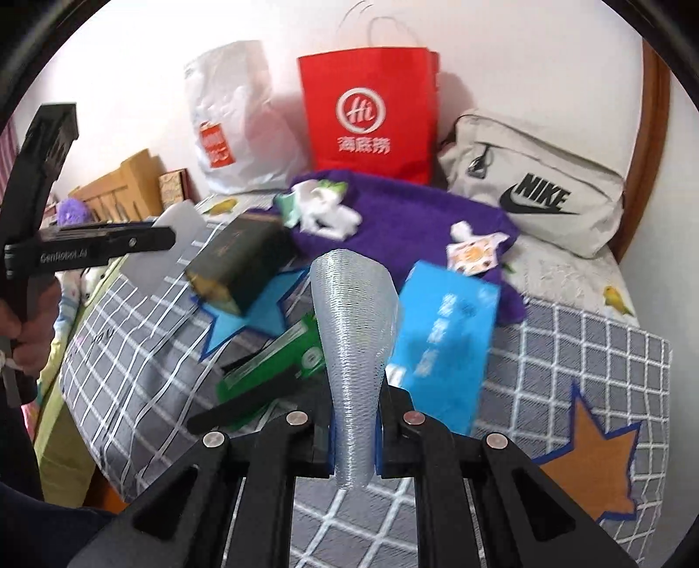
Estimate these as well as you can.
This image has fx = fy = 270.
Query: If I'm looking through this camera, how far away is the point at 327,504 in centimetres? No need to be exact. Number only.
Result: 16
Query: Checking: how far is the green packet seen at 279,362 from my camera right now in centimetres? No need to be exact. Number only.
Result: 23
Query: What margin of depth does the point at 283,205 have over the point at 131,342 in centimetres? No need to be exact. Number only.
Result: 12
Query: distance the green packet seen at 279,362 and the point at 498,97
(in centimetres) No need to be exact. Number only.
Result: 58
